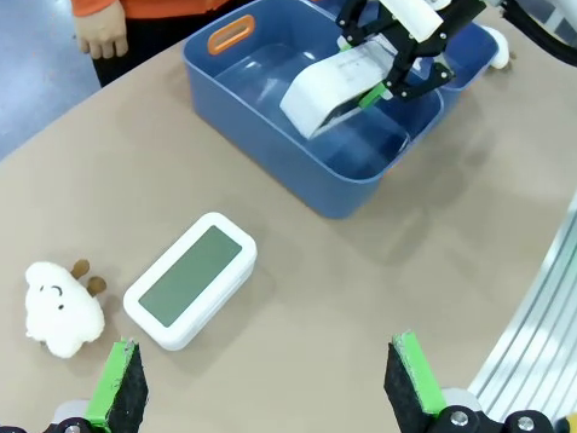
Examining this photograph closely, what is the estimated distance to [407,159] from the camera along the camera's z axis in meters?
0.57

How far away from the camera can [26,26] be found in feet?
6.05

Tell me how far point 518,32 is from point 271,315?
780 mm

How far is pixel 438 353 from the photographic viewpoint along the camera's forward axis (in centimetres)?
44.9

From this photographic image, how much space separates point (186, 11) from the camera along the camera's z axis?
70.3 cm

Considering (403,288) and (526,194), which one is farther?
(526,194)

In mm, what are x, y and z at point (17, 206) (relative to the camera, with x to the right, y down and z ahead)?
(-325, -15, 459)

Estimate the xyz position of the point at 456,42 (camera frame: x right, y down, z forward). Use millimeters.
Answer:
(272, -280, 636)

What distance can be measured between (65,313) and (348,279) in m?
0.30

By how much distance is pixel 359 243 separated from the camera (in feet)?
1.64

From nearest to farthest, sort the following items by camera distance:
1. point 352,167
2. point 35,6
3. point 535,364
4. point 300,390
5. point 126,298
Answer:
point 126,298 → point 300,390 → point 352,167 → point 535,364 → point 35,6

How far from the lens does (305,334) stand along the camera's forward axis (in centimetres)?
44.1

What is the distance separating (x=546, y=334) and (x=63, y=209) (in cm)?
75.3

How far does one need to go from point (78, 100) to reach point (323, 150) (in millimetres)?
1495

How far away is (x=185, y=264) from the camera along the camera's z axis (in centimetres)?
40.8

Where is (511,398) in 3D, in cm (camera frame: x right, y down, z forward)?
(35.0, 27.8, 58.2)

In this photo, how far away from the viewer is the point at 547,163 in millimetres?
611

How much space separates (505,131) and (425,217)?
239mm

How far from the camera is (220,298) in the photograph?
41.6 centimetres

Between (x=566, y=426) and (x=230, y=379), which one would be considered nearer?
(x=230, y=379)

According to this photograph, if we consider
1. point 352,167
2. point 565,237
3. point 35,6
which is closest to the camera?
point 352,167

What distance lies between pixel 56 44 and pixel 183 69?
1.67 meters
